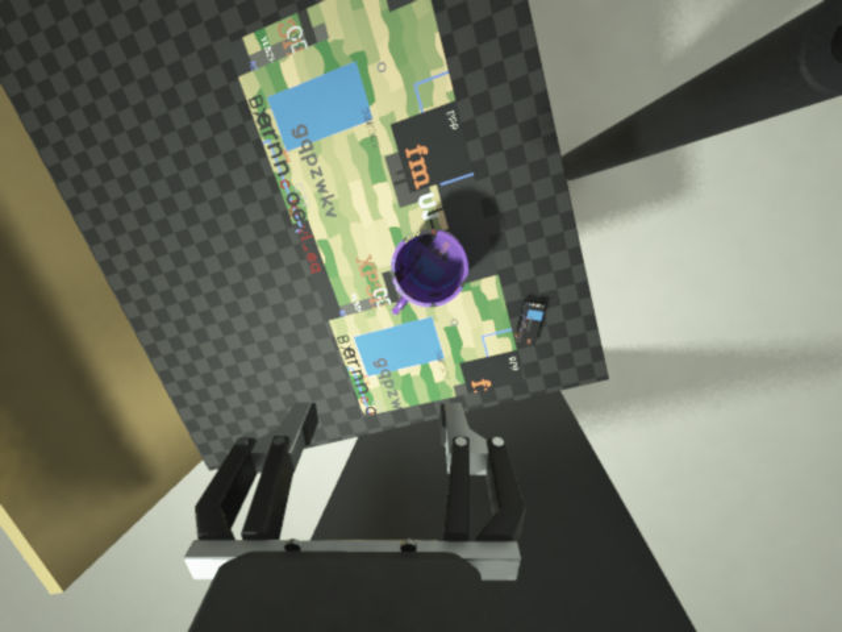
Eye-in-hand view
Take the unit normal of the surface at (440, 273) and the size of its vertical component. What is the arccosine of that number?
0°

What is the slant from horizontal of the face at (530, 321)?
0°

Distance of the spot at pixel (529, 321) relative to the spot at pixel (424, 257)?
6.0 inches

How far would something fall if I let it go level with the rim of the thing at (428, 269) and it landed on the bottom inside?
3.1 inches

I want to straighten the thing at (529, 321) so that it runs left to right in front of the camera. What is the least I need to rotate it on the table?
82°

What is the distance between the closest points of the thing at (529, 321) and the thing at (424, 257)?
3.3 inches

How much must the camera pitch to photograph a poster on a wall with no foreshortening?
73°

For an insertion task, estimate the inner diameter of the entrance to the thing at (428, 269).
2.8 inches

